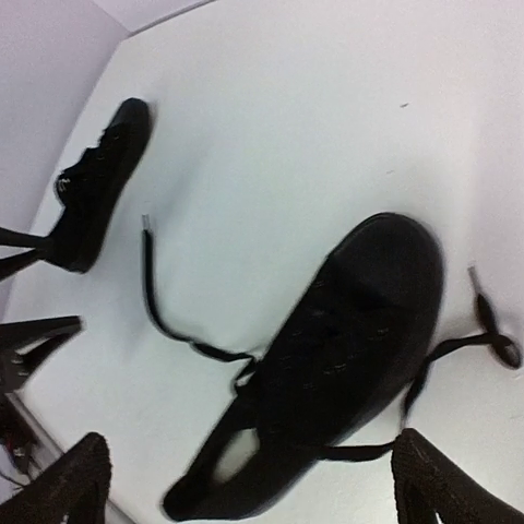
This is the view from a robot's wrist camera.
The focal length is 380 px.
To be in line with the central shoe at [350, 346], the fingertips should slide fifty-six millimetres to the right.
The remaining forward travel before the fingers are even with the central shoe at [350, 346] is one hundred six millimetres.
